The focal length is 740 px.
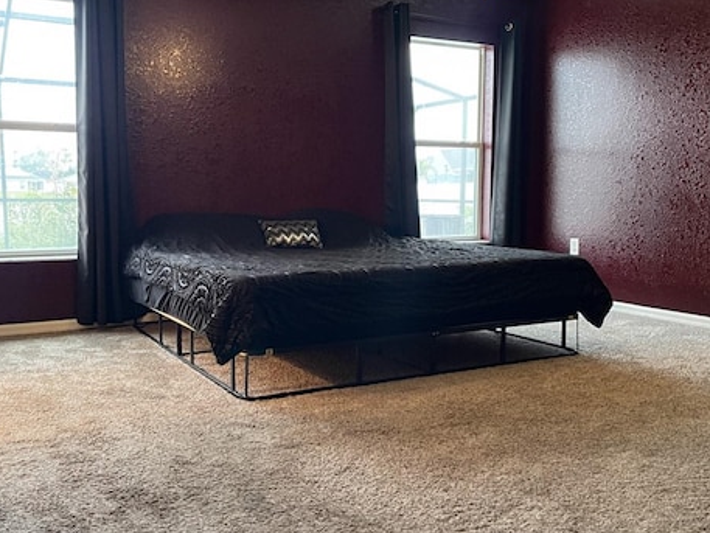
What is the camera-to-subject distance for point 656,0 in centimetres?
496

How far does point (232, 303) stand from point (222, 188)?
2.16 meters

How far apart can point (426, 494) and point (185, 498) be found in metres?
0.67

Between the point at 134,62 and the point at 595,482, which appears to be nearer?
the point at 595,482

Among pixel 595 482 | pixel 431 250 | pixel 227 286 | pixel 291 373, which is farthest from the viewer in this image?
pixel 431 250

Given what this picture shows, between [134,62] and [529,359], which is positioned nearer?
[529,359]

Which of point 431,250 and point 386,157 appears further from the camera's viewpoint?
point 386,157

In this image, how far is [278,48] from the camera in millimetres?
5047

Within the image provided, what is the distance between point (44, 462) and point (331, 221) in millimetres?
3058

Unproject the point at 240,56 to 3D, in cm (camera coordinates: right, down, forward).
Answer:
(-76, -138, 491)

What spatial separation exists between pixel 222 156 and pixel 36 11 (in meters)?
1.38

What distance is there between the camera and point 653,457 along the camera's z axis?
2361 millimetres

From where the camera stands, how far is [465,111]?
242 inches

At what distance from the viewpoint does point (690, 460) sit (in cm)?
234

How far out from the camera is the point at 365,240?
5.03 m

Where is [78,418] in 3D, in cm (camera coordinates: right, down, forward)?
(-103, 57, 274)

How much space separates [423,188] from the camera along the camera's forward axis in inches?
235

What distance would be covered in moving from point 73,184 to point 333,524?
3.49m

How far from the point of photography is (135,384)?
3.25m

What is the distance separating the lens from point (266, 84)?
16.5 ft

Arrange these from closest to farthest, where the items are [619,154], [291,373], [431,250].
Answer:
1. [291,373]
2. [431,250]
3. [619,154]

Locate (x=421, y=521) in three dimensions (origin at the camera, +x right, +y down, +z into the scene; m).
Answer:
(0.17, 0.66, 1.89)

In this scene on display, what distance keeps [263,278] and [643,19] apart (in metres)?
3.56
